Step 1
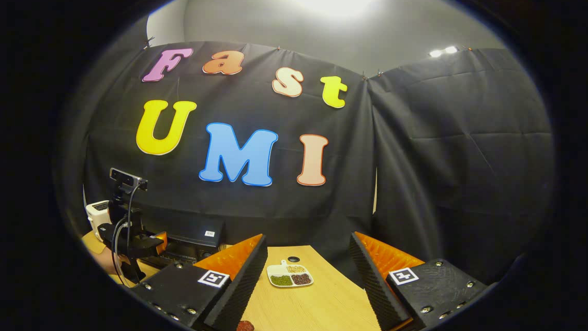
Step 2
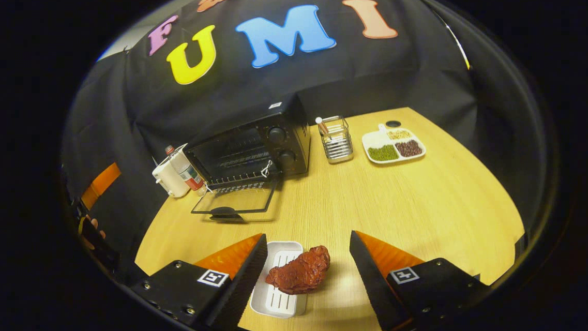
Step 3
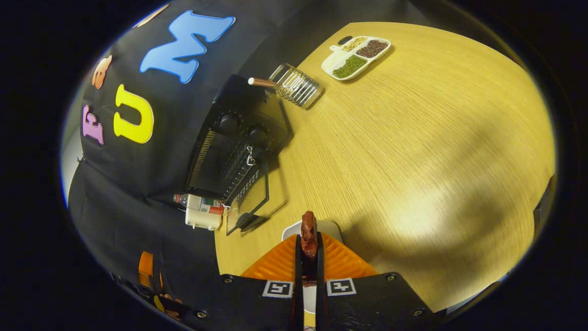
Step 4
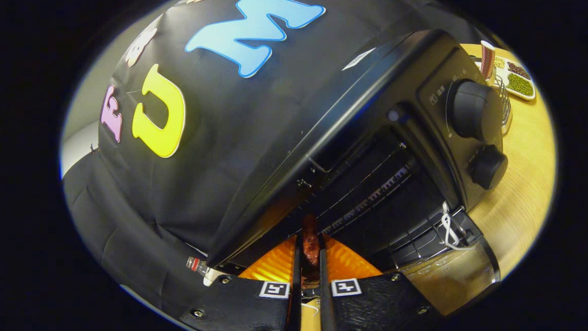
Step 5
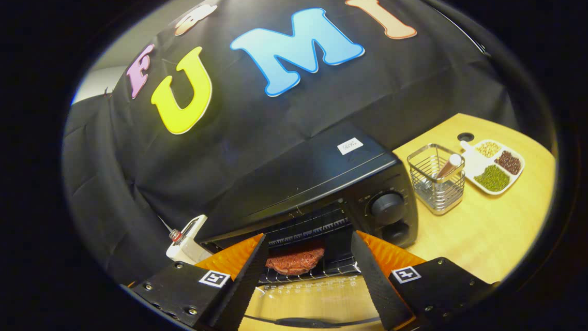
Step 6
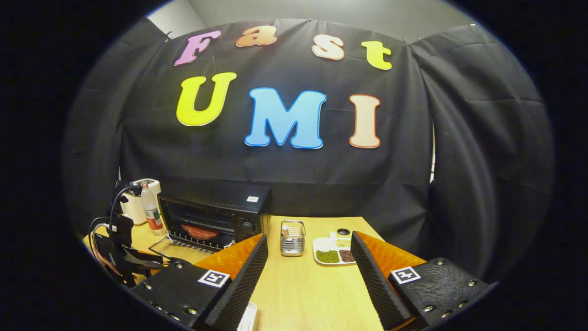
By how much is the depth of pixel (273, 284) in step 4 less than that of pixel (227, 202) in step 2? 37.7 cm.
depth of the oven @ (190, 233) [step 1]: 40.4 cm.
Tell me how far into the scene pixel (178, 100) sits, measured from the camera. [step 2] 65.4 cm.
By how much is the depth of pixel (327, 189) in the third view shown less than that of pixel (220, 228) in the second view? 14.1 cm.
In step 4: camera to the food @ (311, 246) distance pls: 10.6 cm.
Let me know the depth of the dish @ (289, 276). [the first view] 45.7 cm.
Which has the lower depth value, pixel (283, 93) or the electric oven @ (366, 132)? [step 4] The electric oven @ (366, 132).
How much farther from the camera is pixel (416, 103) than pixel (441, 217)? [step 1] 17.9 cm.
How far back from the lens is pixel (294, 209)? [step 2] 34.0 cm.
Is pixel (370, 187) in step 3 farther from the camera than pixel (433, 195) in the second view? No.
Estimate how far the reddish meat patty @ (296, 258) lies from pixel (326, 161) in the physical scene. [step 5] 16.5 cm.
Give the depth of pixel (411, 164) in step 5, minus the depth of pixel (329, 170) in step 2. -16.1 cm.
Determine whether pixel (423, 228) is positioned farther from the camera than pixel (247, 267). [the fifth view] Yes.
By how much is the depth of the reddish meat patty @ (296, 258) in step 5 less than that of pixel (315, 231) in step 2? 6.8 cm.
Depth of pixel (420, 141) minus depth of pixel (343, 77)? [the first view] -31.0 cm.
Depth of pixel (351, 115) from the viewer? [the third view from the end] 6.5 cm.
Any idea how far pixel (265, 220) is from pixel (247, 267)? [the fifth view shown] 9.0 cm.
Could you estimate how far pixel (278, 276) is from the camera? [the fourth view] 7.4 cm.
